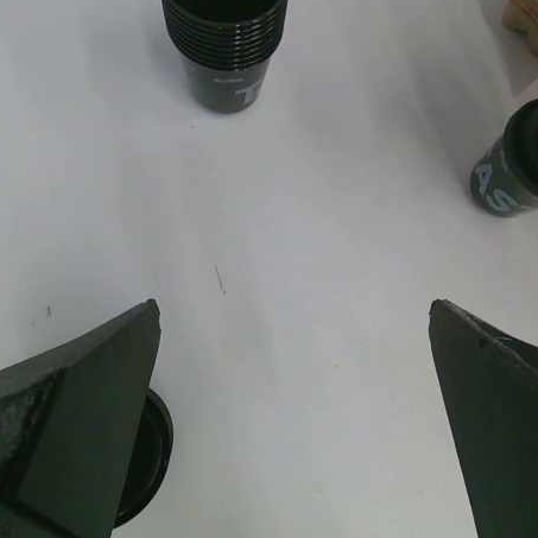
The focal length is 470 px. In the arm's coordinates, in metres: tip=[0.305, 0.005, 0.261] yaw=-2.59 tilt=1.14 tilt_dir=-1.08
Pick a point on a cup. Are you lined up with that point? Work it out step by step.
Cup: at (223, 12)
Spot straight below the gripper: (258, 352)
Error right in the image ≈ -0.036 m
Error up in the image ≈ 0.257 m
Image right, in the arm's axes = (cos(yaw), sin(yaw)) = (cos(-2.59), sin(-2.59)) = (-0.852, -0.524)
Image up, in the arm's axes = (-sin(yaw), cos(yaw)) = (0.524, -0.852)
Move = error right · image right + error up · image up = -0.036 · (-0.852, -0.524) + 0.257 · (0.524, -0.852) = (0.165, -0.200) m
Target = tip + move = (0.305, 0.005) + (0.165, -0.200) = (0.470, -0.195) m
Length of the move = √(0.165² + (-0.200)²) = 0.259 m
Lined up (within 0.02 m)? 0.259 ≥ 0.02, so no
